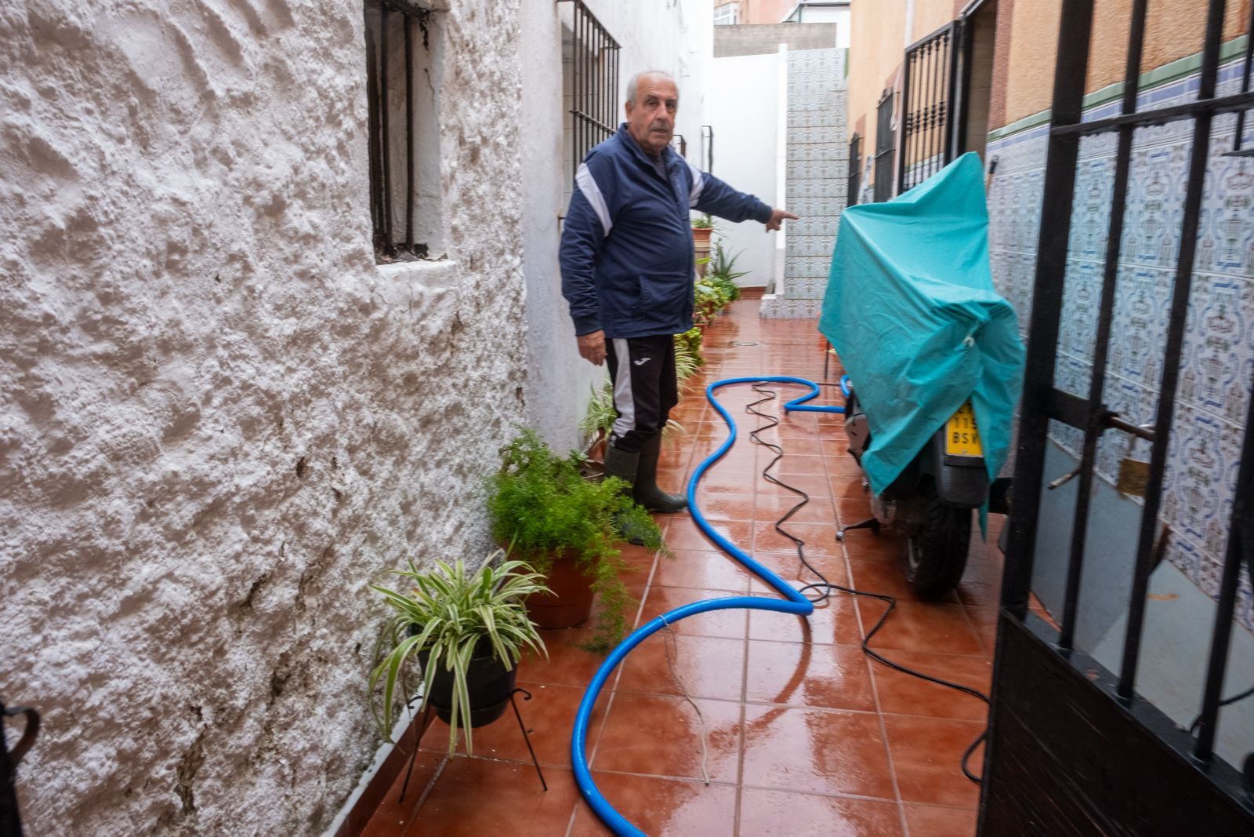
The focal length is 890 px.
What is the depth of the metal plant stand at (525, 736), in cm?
235.7
